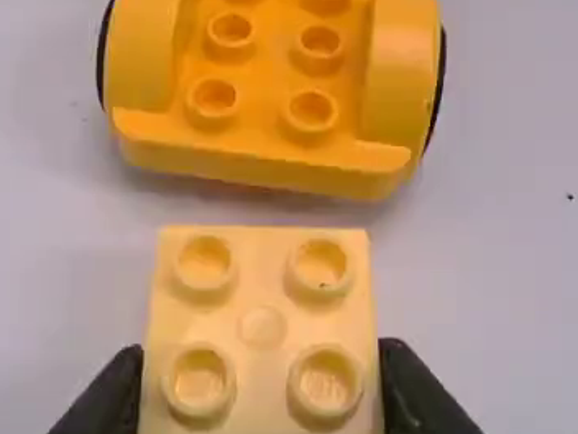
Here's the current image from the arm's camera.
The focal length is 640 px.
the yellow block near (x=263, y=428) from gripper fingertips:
1.9 cm
